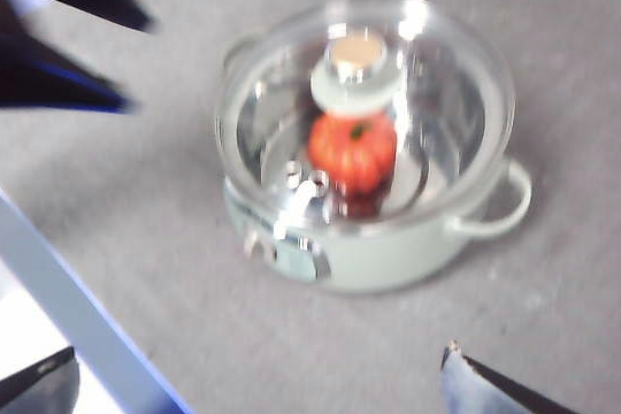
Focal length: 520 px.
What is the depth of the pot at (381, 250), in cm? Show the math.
True size ≈ 22.9 cm
Opposite edges: (223, 172), (515, 115)
Size in the image = √((515 - 223)² + (172 - 115)²) = 298 px
Distance from the camera = focal length · true size / size in the image = 520 · 22.9 / 298 = 40.0 cm
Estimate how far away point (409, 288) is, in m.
0.496
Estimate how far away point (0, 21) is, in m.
0.260
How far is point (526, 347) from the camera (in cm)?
45.4
